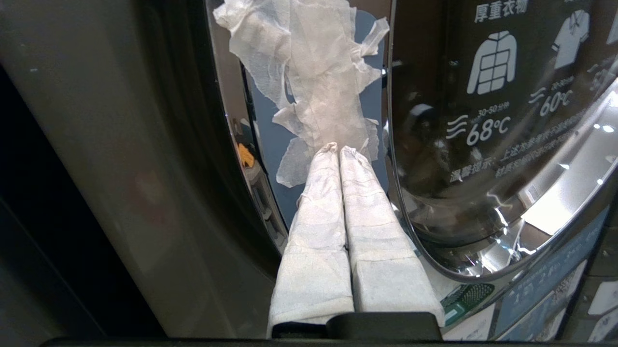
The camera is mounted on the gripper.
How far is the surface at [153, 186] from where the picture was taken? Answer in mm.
About 175 mm from the camera.
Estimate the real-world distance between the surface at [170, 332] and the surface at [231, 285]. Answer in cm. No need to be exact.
Around 5 cm.
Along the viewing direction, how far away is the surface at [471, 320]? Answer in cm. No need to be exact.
The camera is 38 cm from the surface at [471, 320].
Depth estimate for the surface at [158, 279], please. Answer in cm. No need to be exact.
About 19 cm.
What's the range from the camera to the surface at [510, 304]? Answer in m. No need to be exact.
It's roughly 0.43 m from the lens.
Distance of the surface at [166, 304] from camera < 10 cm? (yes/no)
no
